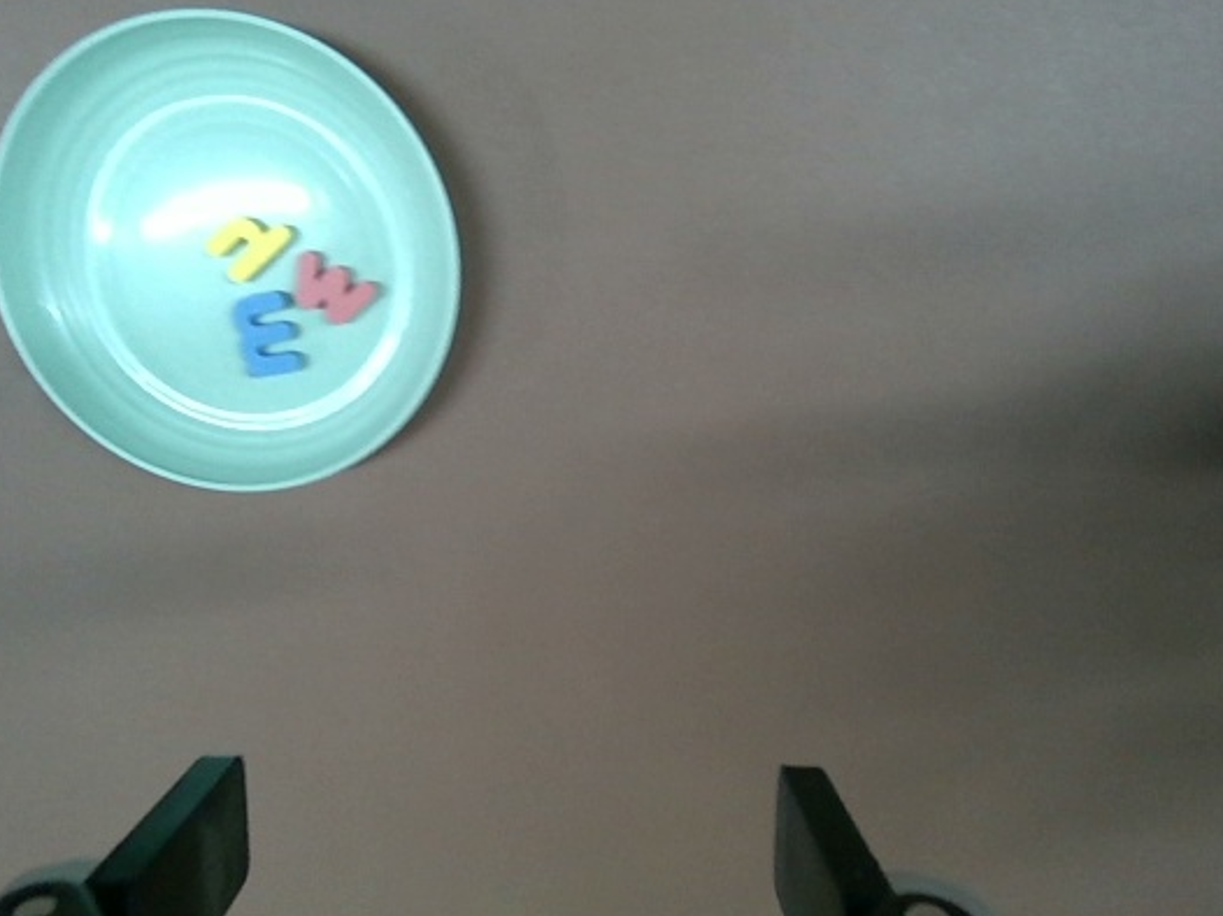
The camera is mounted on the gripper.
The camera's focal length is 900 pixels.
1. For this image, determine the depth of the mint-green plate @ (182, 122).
38.5 centimeters
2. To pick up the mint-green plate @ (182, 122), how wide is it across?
20.0 centimeters
